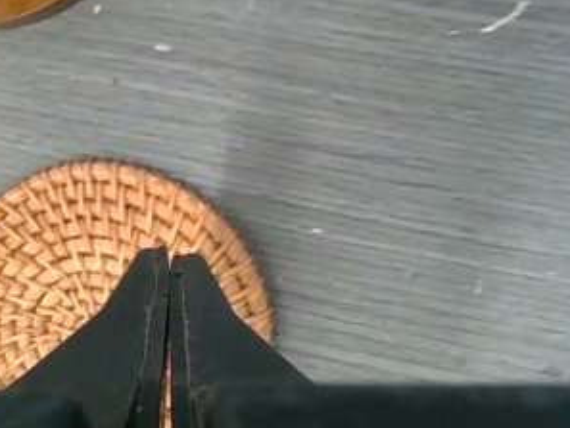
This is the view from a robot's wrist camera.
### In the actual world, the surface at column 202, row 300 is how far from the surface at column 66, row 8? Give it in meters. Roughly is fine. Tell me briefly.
0.12m or so.

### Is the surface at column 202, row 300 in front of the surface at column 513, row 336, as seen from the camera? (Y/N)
Y

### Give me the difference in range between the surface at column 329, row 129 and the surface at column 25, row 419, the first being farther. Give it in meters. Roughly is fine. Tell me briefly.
The surface at column 329, row 129 is farther by 0.17m.

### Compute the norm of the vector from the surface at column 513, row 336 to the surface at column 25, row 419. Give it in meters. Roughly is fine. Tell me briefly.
Straight line: 0.18m.

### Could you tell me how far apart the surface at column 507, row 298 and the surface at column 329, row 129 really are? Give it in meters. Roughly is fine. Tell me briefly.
Best guess: 0.06m.

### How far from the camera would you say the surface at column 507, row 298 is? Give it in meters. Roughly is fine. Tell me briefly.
About 0.20m.

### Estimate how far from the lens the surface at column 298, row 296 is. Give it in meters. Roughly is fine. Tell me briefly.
Somewhere near 0.21m.

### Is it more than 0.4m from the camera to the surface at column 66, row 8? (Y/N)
N

